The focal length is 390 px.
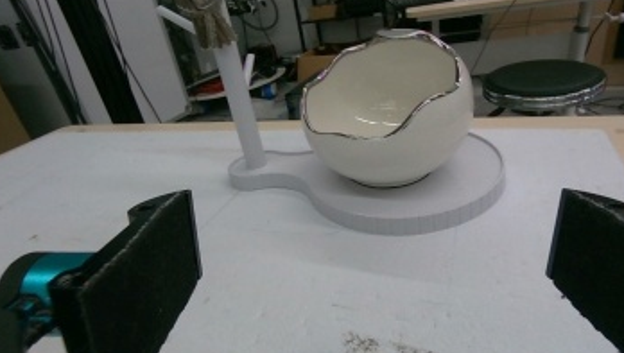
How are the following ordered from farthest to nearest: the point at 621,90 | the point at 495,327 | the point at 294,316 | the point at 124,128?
the point at 621,90 → the point at 124,128 → the point at 294,316 → the point at 495,327

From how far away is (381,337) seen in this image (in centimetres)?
20.3

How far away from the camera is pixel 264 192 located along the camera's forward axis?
365 mm

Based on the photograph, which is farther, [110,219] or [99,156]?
[99,156]

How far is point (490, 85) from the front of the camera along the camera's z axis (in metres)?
1.123

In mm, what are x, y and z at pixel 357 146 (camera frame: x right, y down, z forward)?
(31, -21, 266)

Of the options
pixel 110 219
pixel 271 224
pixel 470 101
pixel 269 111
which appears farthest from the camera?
pixel 269 111

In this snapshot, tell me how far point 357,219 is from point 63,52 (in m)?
1.841

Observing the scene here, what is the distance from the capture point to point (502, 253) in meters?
0.240

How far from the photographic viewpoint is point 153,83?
2517 millimetres

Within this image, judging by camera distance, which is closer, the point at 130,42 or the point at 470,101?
the point at 470,101

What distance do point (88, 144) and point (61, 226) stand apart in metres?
0.252

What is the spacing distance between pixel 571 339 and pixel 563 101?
100.8 centimetres

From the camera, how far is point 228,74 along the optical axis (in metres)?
0.346

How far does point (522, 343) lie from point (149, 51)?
2.682 m

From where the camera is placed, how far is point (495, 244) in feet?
0.815

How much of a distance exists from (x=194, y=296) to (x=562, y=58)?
1.973 m

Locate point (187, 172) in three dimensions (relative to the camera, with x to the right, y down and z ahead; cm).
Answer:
(-13.7, -0.4, 43.9)

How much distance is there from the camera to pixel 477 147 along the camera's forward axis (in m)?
0.341

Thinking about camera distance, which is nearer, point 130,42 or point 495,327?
point 495,327

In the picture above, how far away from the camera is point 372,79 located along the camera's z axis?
337 millimetres

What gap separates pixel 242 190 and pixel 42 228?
0.197 meters

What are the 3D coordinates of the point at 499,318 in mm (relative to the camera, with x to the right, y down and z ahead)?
(100, 75, 199)
